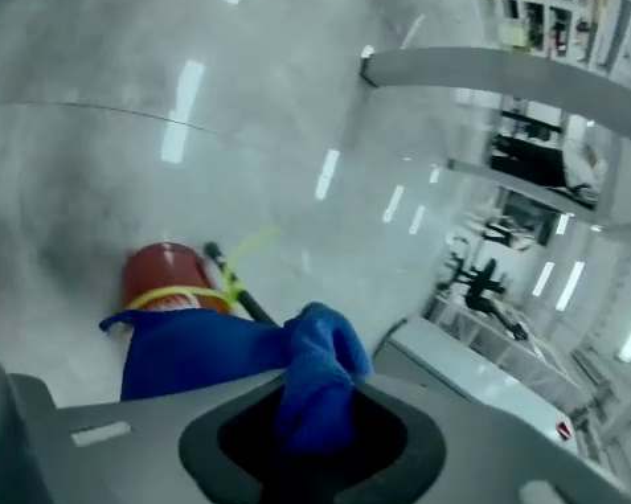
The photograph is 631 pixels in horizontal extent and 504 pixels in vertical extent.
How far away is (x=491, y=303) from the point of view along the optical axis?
1.56 meters

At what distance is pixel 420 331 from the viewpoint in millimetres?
1161

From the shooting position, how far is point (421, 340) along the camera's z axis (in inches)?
42.14

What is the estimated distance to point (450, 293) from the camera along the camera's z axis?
191.5 cm

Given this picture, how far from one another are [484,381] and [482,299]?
1130 millimetres

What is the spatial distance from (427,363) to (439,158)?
98.8 cm

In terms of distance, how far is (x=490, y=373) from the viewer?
2.746 feet

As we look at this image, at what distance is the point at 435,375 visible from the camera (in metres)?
0.83

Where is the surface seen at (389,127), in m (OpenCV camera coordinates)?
(0.177, -0.308, 0.442)

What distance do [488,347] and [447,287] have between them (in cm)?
109.6

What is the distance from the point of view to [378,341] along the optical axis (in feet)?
3.63

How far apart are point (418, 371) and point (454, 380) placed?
0.20 meters

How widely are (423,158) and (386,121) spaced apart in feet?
0.86

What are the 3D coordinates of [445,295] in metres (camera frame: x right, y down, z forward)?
(1.413, 0.449, 1.915)

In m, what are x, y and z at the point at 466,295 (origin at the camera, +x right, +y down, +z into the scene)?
(1.529, 0.409, 1.706)

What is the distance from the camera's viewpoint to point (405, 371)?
3.119 ft

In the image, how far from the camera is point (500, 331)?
1448 mm
